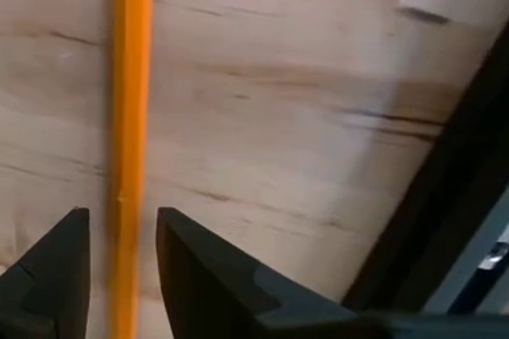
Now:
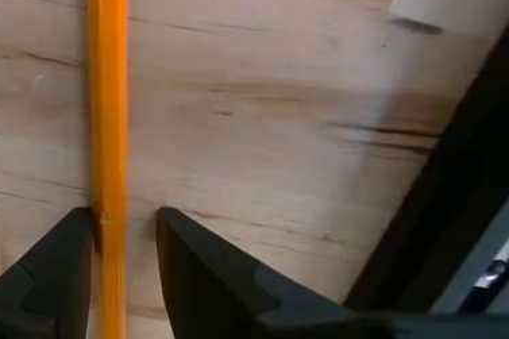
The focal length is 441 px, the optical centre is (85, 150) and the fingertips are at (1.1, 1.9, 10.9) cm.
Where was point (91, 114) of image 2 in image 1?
[113, 96]
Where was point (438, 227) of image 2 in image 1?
[442, 211]
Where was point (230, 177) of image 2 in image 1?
[243, 160]
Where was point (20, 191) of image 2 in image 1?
[40, 168]
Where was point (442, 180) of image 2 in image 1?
[446, 167]
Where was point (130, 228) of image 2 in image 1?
[144, 209]
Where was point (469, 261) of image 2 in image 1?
[472, 243]
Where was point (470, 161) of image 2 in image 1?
[473, 147]
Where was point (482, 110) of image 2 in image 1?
[485, 98]
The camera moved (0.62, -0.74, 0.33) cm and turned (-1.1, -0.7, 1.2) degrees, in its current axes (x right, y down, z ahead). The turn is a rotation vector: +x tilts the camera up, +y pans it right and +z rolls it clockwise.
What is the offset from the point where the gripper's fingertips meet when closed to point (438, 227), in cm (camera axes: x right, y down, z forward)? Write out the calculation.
In image 1: (442, 211)
Lens distortion: small
Corrected for the turn = (442, 211) rotated by (1.1, 0.7, -1.2) degrees = (451, 195)
Disparity in y = 195 - 227 = -32 px
Pixels from centre = 195 - 150 = 45 px
Depth = (focal length * move down - pixels from centre * move ahead) / disparity = (441 * (-0.74) - 45 * 0.33) / (-32) = (-326.34 - 14.85) / (-32) = -341.19 / (-32) = 10.7 cm
Right of the camera = (x - centre x) * depth / focal length = (438 - 85) * 10.7 / 441 = 8.6 cm
Down from the camera = (y - centre y) * depth / focal length = (227 - 150) * 10.7 / 441 = 1.9 cm
Offset = (right, down, depth) - fingertips = (8.6, 1.9, 10.7) - (1.1, 1.9, 10.9) = (7.5, 0.0, -0.2) cm
Between the fingers? no
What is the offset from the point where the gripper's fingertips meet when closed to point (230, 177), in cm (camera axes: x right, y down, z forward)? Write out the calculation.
In image 1: (243, 160)
Lens distortion: small
Corrected for the turn = (243, 160) rotated by (1.1, 0.7, -1.2) degrees = (249, 148)
Disparity in y = 148 - 177 = -29 px
Pixels from centre = 148 - 150 = -2 px
Depth = (focal length * move down - pixels from centre * move ahead) / disparity = (441 * (-0.74) - (-2) * 0.33) / (-29) = (-326.34 - (-0.66)) / (-29) = -325.68 / (-29) = 11.2 cm
Right of the camera = (x - centre x) * depth / focal length = (230 - 85) * 11.2 / 441 = 3.7 cm
Down from the camera = (y - centre y) * depth / focal length = (177 - 150) * 11.2 / 441 = 0.7 cm
Offset = (right, down, depth) - fingertips = (3.7, 0.7, 11.2) - (1.1, 1.9, 10.9) = (2.6, -1.2, 0.3) cm
Between the fingers? maybe
